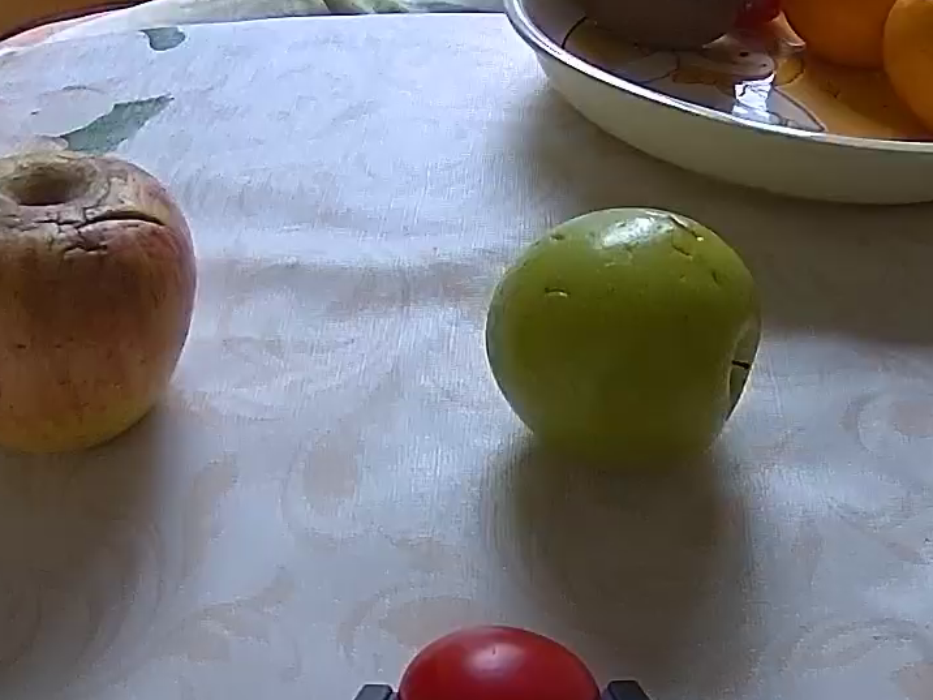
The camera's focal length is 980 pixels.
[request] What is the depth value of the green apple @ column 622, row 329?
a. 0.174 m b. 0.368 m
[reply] a
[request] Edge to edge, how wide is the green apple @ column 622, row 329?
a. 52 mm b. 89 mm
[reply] a
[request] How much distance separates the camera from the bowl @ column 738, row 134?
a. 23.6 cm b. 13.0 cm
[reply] a
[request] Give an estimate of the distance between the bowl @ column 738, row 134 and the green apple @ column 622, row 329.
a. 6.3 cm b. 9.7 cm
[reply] b
